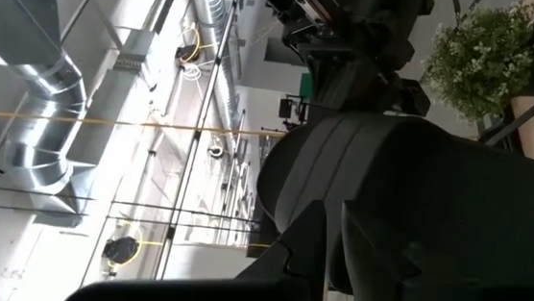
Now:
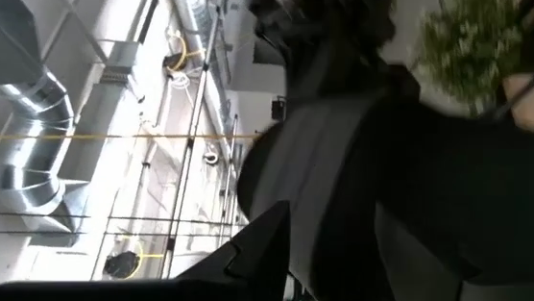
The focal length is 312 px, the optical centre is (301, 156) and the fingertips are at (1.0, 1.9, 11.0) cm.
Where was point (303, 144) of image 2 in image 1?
[327, 152]
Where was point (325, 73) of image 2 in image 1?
[348, 88]
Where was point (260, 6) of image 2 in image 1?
[289, 17]
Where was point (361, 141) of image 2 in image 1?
[382, 156]
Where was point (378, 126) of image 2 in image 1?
[398, 144]
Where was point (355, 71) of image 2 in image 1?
[374, 86]
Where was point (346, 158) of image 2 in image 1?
[367, 169]
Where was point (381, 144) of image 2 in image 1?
[399, 160]
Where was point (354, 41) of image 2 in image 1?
[377, 62]
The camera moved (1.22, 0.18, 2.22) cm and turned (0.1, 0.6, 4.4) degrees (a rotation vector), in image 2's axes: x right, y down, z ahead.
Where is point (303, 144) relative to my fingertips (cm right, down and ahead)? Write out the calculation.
In image 1: (327, 152)
Lens distortion: small
Without the rotation = (327, 152) rotated by (-0.1, -0.6, -4.4) degrees = (323, 151)
Parallax in x = 323 − 303 = 20 px
Pixels from centre = 323 − 301 = 22 px
Depth = (focal length × move right − pixels from centre × move ahead) ÷ parallax = (312 × 1.22 − 22 × 2.22) ÷ 20 = (380.64 − 48.84) ÷ 20 = 331.8 ÷ 20 = 16.6 cm
Right of the camera = (x − centre x) × depth ÷ focal length = (303 − 301) × 16.6 ÷ 312 = 0.1 cm
Down from the camera = (y − centre y) × depth ÷ focal length = (144 − 156) × 16.6 ÷ 312 = -0.6 cm
From the fingertips = (right, down, depth) − fingertips = (0.1, -0.6, 16.6) − (1.0, 1.9, 11.0) = (-0.9, -2.5, 5.6) cm
Is that point where the fingertips would close? no
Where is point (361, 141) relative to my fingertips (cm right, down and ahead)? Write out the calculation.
In image 1: (382, 156)
Lens distortion: small
Without the rotation = (382, 156) rotated by (-0.1, -0.6, -4.4) degrees = (378, 150)
Parallax in x = 378 − 361 = 17 px
Pixels from centre = 378 − 301 = 77 px
Depth = (focal length × move right − pixels from centre × move ahead) ÷ parallax = (312 × 1.22 − 77 × 2.22) ÷ 17 = (380.64 − 170.94) ÷ 17 = 209.7 ÷ 17 = 12.3 cm
Right of the camera = (x − centre x) × depth ÷ focal length = (361 − 301) × 12.3 ÷ 312 = 2.4 cm
Down from the camera = (y − centre y) × depth ÷ focal length = (141 − 156) × 12.3 ÷ 312 = -0.6 cm
From the fingertips = (right, down, depth) − fingertips = (2.4, -0.6, 12.3) − (1.0, 1.9, 11.0) = (1.4, -2.5, 1.3) cm
Is that point where the fingertips would close? no
